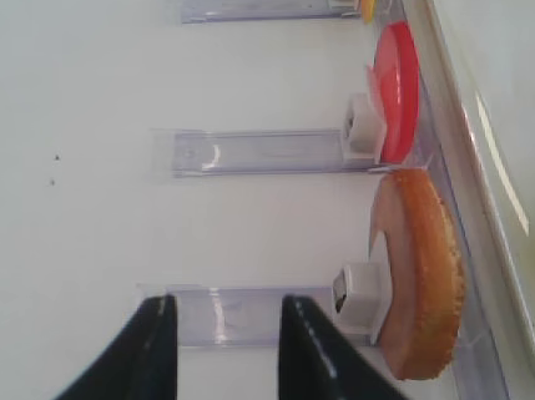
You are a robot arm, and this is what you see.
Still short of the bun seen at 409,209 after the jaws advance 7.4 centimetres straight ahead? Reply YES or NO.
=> YES
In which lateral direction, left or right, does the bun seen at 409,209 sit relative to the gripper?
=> right
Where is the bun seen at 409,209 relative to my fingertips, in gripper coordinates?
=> right: 7.1 centimetres, then down: 2.6 centimetres, then forward: 10.9 centimetres
